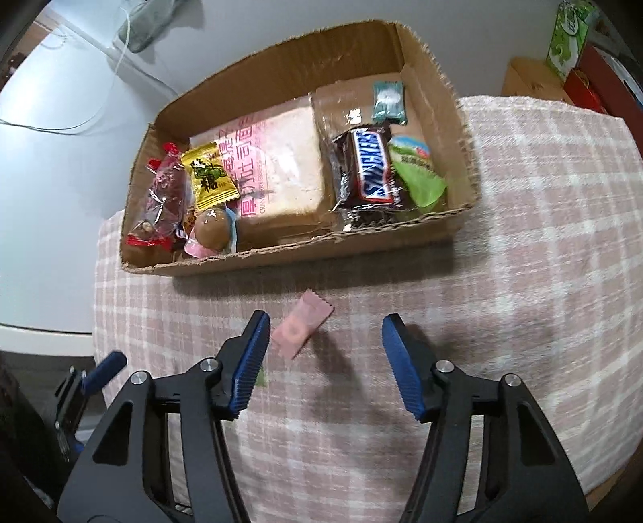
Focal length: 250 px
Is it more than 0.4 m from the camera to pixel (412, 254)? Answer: no
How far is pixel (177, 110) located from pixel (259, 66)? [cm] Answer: 10.0 cm
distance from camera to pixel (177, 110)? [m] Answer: 0.191 m
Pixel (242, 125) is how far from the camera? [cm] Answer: 14.9 cm
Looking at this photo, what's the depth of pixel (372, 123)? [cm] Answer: 16.5 cm
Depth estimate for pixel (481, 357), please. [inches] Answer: 4.8 in
